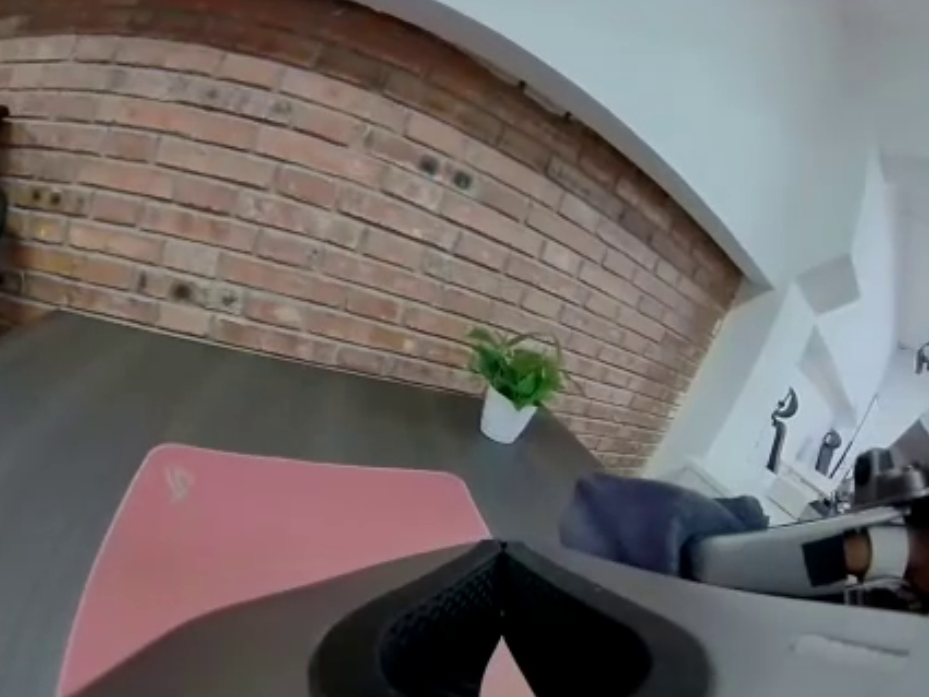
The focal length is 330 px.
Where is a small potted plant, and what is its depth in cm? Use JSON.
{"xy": [525, 379], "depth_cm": 62.4}
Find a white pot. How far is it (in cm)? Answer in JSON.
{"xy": [501, 420], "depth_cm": 62.0}
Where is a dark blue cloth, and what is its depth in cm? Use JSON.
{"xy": [632, 521], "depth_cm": 17.0}
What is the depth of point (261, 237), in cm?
48.3
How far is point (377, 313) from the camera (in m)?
0.63
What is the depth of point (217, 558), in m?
0.21
